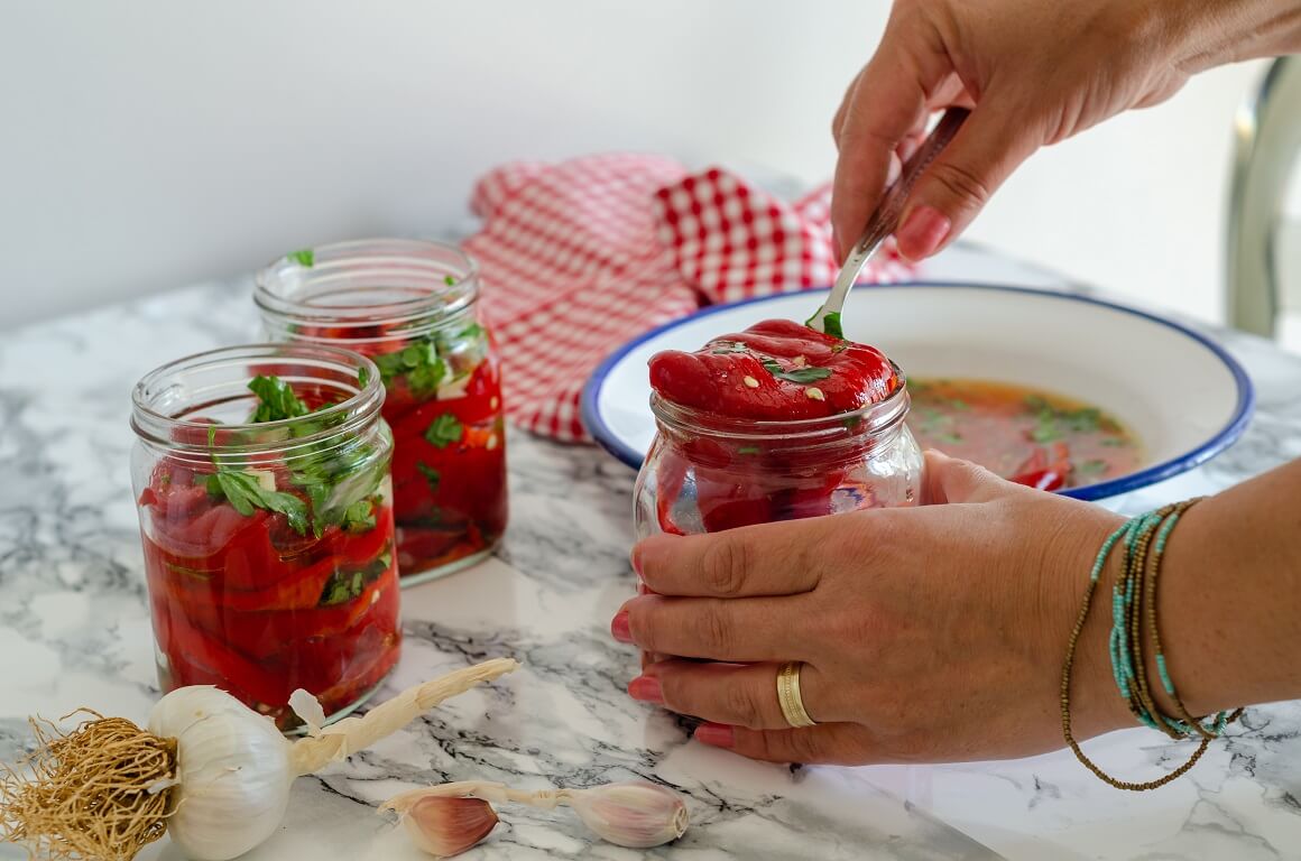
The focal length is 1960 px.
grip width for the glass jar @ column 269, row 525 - 7.5 centimeters
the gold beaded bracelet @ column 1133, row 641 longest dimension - 7.3 centimeters
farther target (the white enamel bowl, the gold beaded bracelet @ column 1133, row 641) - the white enamel bowl
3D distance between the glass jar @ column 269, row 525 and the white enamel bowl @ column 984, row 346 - 37.3 centimeters
